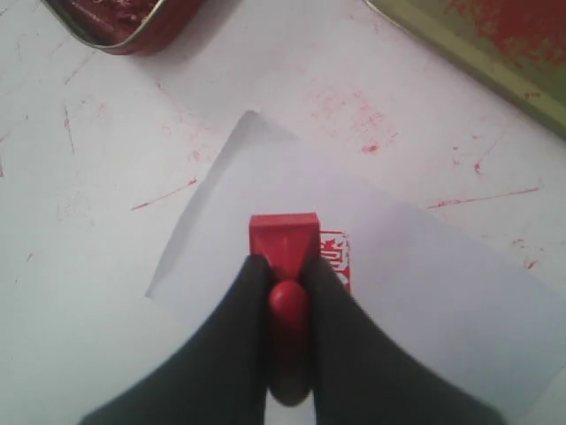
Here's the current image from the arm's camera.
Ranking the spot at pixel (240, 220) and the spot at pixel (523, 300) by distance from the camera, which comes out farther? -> spot at pixel (240, 220)
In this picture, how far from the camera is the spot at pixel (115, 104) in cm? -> 20.9
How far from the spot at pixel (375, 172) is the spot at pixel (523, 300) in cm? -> 7.1
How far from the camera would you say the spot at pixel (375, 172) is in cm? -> 17.5
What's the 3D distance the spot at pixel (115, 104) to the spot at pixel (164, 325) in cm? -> 10.7
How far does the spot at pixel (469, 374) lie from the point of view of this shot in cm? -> 16.7
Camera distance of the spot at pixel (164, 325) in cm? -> 20.5
